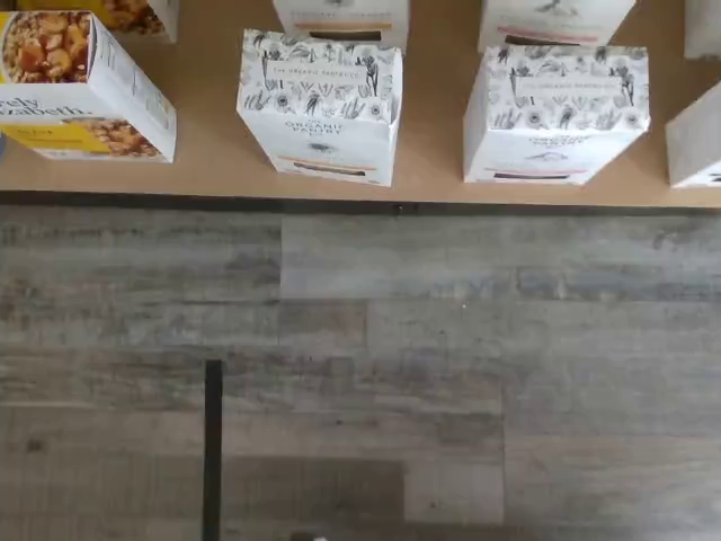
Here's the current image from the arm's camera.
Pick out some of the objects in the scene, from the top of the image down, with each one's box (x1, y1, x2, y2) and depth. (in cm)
yellow and white cereal box: [0, 11, 176, 162], 51.3 cm
white patterned box: [237, 29, 402, 186], 51.5 cm
white patterned box: [464, 45, 651, 185], 51.1 cm
white patterned box: [666, 83, 721, 188], 62.2 cm

